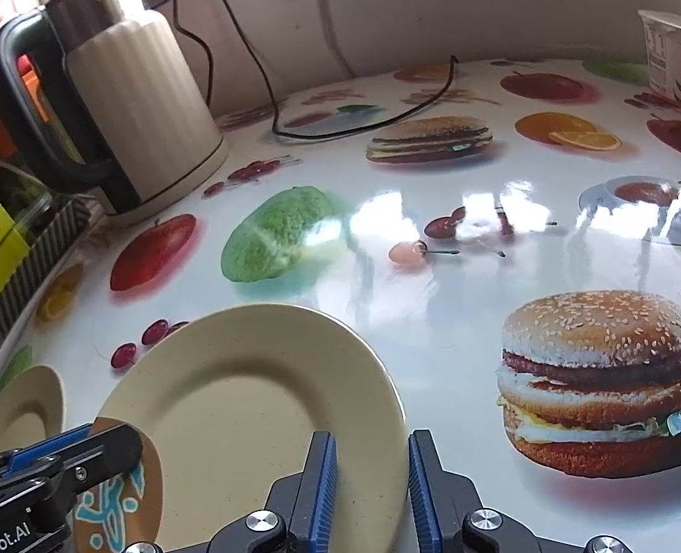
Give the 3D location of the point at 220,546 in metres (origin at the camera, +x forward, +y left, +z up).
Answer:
(0.062, 0.024, -0.051)

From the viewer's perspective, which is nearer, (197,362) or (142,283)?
(197,362)

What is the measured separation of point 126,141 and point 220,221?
125mm

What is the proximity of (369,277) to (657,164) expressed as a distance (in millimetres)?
212

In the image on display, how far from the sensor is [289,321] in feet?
0.519

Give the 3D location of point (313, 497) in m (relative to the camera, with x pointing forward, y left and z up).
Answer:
(0.082, 0.007, -0.050)

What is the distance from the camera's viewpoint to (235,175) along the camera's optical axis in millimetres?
339

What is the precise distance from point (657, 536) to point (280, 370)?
150mm

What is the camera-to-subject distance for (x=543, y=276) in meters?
0.164

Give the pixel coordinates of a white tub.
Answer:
[663, 51]

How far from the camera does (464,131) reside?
28.2 centimetres

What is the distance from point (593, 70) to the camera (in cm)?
34.2

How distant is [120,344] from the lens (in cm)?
22.3

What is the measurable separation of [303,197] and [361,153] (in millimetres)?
61

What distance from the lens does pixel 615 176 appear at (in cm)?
20.1

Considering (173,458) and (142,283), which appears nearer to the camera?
(173,458)

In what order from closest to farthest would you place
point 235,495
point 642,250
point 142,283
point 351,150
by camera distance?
1. point 235,495
2. point 642,250
3. point 142,283
4. point 351,150

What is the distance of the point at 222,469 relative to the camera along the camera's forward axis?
135 mm
